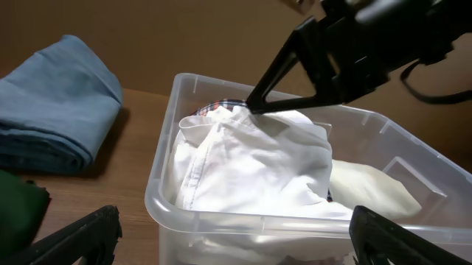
Query: What lateral offset separates the folded blue cloth located at (51,110) from the gripper's fingertips?
Result: Left: 25.5 cm
Query: Is the white shirt located at (254,158) left or right of the gripper, and by how much?
Result: Right: 1.7 cm
Query: Fingertips to the cream cloth located at (369,184): how far?
Result: 33.6 cm
Query: What forward advance puts the fingertips level with the folded blue cloth located at (51,110)?
Result: 23.4 cm
